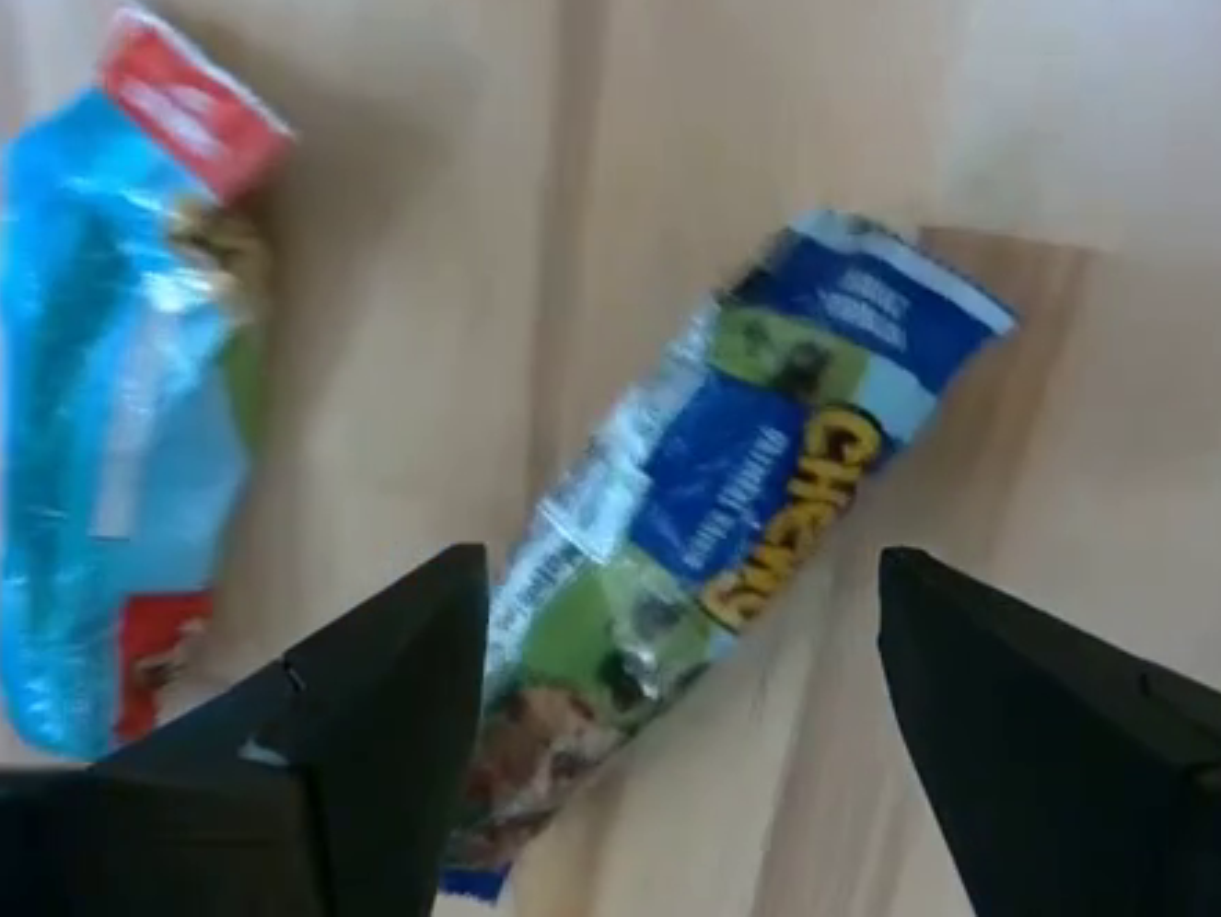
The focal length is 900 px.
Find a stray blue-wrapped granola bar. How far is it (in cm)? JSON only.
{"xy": [810, 363], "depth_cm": 10.2}
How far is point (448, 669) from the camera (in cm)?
8.7
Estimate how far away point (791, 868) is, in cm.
15.6
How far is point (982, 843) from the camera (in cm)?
8.1
